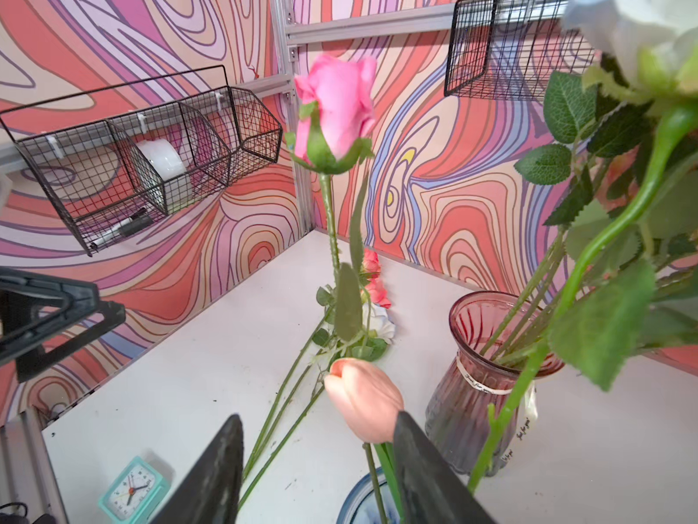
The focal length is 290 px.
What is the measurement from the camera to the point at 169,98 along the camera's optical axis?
1.638 ft

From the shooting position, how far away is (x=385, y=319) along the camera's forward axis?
530mm

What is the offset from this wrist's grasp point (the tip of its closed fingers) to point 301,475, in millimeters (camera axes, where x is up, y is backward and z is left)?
(-221, -299, 53)

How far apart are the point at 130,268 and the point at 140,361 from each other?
17.4cm

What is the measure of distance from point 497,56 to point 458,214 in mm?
265

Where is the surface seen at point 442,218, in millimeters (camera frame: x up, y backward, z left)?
(90, -678, -200)

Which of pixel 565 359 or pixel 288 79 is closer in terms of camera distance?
pixel 565 359

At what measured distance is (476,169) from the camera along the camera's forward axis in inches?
23.41

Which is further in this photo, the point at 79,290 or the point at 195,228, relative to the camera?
the point at 195,228

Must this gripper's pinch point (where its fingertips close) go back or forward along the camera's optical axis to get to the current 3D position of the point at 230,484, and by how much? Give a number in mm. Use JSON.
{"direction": "back", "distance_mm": 18}

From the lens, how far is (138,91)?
46.0cm

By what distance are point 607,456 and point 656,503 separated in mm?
49

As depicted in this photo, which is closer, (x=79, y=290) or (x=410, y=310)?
(x=79, y=290)

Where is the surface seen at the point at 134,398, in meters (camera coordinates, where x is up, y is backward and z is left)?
(-0.225, -0.474, 0.379)

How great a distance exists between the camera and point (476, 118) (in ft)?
1.82

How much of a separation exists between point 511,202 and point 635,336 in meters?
0.55

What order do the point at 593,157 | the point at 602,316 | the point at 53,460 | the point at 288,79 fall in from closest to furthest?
the point at 602,316, the point at 593,157, the point at 53,460, the point at 288,79

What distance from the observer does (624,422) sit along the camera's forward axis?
0.46m

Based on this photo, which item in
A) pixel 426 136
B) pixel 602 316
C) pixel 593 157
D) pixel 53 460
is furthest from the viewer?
pixel 426 136

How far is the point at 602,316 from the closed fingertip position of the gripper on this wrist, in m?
0.10

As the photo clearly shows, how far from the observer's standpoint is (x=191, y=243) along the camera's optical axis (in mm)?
632

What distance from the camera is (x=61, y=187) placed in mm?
403

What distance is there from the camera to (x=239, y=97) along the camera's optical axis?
1.941 ft

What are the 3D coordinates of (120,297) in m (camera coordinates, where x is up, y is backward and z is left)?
(-0.067, -0.539, 0.462)

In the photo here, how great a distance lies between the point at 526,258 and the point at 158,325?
0.79m

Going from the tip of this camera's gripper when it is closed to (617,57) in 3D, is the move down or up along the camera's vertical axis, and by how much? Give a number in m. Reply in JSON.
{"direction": "up", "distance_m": 0.117}

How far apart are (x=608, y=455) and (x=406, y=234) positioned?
480 millimetres
